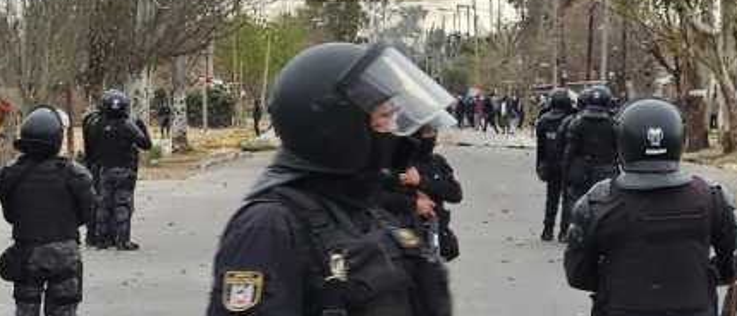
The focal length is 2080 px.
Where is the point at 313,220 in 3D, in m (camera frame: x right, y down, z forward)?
(-0.11, 0.13, 4.32)

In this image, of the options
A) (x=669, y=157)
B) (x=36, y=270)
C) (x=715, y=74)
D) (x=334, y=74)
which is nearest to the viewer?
(x=334, y=74)

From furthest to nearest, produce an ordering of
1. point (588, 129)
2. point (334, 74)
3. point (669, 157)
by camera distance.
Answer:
1. point (588, 129)
2. point (669, 157)
3. point (334, 74)

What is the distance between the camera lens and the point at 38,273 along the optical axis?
11508 millimetres

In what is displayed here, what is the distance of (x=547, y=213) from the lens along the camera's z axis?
77.8 ft

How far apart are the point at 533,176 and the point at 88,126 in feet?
70.6

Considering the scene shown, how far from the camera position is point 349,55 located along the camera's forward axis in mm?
4435

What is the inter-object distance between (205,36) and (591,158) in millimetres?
37111

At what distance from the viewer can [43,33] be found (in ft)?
150

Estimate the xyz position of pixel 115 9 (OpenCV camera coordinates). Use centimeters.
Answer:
(-655, -385, 5417)

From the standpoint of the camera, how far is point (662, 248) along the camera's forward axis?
7219 millimetres

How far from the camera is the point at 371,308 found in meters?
4.30

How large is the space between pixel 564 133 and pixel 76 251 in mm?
11437

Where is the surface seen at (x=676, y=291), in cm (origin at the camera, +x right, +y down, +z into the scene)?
(106, 46, 717)

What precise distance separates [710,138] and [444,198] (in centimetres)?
5755

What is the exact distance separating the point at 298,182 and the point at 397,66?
0.33 m

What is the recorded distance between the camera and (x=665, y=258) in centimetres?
721

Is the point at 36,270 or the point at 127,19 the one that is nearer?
the point at 36,270

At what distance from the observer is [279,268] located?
13.9ft

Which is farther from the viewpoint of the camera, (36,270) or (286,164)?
(36,270)

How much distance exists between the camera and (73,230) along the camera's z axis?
11641 millimetres

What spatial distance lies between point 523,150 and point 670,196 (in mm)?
55702

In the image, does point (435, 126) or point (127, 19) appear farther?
point (127, 19)
